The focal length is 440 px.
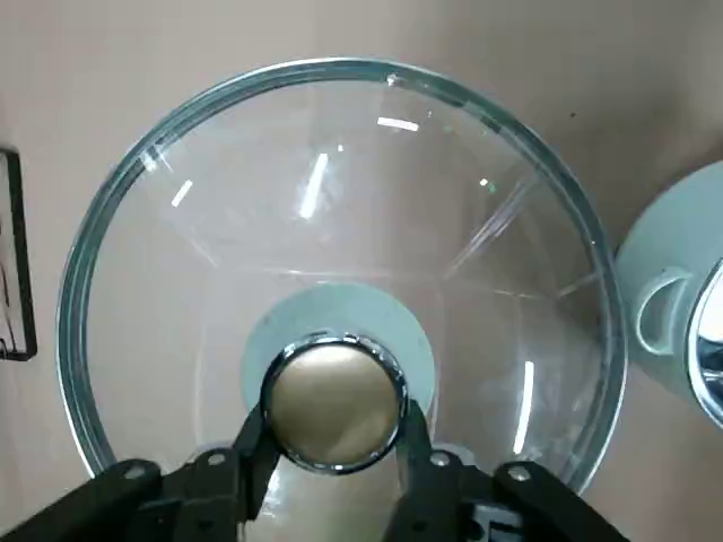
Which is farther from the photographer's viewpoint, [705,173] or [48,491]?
[48,491]

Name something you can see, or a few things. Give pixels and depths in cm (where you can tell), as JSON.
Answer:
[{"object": "pot lid", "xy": [338, 192]}, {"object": "table", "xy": [90, 44], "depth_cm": 40.0}]

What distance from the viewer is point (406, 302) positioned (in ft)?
1.401

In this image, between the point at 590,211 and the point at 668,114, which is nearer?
the point at 590,211

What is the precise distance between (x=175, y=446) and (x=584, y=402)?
0.231 m

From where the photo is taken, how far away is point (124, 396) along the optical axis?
0.752 ft

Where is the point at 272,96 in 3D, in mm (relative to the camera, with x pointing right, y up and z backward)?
(-43, 85, -206)

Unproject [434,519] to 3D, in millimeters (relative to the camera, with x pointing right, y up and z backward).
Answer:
(13, -43, -78)

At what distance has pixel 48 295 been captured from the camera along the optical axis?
47.4cm

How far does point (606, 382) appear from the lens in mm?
195

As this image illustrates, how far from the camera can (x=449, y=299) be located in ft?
1.355

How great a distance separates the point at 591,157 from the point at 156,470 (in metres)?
0.454

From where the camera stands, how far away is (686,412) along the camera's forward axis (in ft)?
1.675

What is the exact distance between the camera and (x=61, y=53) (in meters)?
0.403

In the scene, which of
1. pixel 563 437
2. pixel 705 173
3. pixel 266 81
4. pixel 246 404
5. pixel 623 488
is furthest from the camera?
pixel 623 488

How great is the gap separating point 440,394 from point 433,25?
1.076 feet

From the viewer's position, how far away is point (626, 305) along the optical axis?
1.291ft

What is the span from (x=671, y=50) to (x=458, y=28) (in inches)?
7.78
